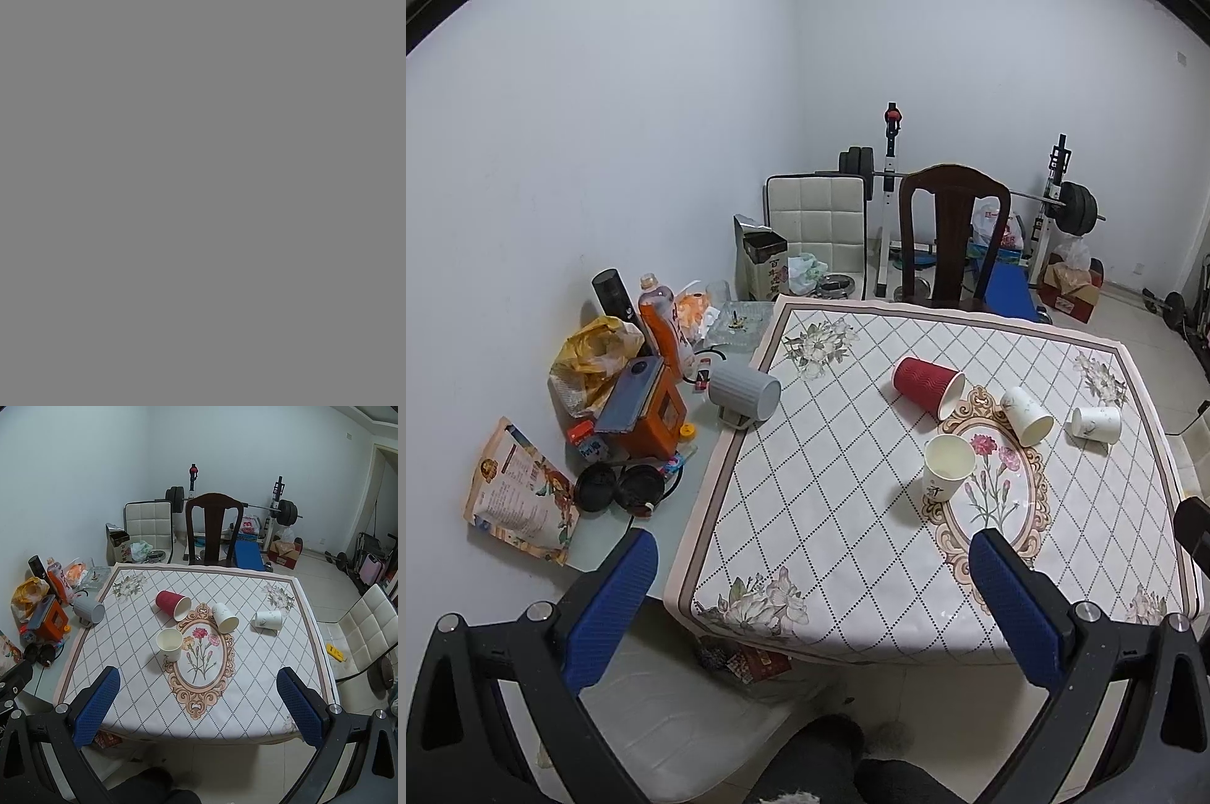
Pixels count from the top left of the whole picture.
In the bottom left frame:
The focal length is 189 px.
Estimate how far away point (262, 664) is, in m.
0.56
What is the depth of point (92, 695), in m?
0.08
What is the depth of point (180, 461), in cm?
168.9
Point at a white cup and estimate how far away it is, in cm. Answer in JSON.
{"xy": [224, 617], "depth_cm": 59.7}
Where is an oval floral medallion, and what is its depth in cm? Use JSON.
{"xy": [199, 660], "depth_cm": 57.0}
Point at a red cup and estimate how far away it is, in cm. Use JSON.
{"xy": [172, 604], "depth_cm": 61.5}
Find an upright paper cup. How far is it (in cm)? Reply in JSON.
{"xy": [170, 644], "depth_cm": 52.8}
